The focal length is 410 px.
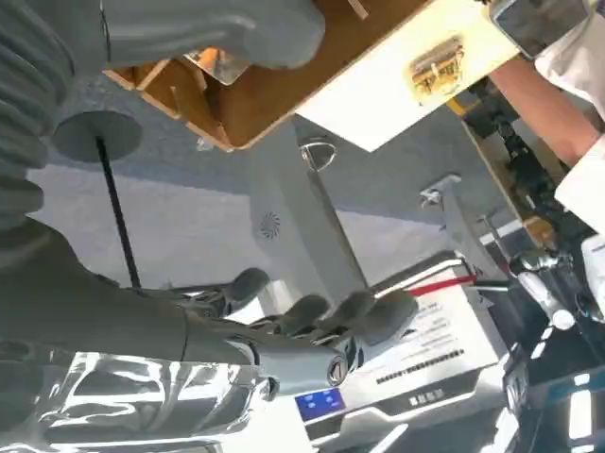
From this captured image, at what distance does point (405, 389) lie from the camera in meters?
5.575

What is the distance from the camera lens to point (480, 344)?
551.6 centimetres

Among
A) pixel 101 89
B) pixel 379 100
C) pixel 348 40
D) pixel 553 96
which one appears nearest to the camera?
pixel 348 40

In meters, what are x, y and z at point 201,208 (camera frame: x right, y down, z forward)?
(-0.527, -0.097, 2.171)

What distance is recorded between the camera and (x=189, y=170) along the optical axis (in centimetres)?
185.0

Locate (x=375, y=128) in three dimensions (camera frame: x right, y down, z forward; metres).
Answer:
(0.101, -0.135, 0.560)

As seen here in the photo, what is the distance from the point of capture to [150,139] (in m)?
1.578

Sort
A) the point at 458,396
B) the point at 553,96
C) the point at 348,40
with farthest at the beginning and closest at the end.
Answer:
the point at 458,396 > the point at 553,96 > the point at 348,40

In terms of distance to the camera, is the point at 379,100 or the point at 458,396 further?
the point at 458,396

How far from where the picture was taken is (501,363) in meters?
5.427

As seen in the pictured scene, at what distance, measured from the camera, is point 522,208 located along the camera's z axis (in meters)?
2.217

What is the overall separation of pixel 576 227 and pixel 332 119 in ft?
5.715

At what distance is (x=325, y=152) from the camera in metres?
2.214

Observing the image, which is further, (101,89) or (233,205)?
(233,205)

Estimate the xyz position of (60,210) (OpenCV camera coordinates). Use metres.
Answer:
(-1.030, -0.066, 1.767)

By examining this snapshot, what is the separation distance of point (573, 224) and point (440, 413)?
14.932ft

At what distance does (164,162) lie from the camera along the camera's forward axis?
5.696 feet

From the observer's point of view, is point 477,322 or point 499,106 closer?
point 499,106

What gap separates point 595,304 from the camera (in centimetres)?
168.6

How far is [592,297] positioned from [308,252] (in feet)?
4.224

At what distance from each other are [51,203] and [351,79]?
167.3 centimetres

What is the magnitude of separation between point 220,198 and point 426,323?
4.393 meters

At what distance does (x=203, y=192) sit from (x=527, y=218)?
5.748 ft
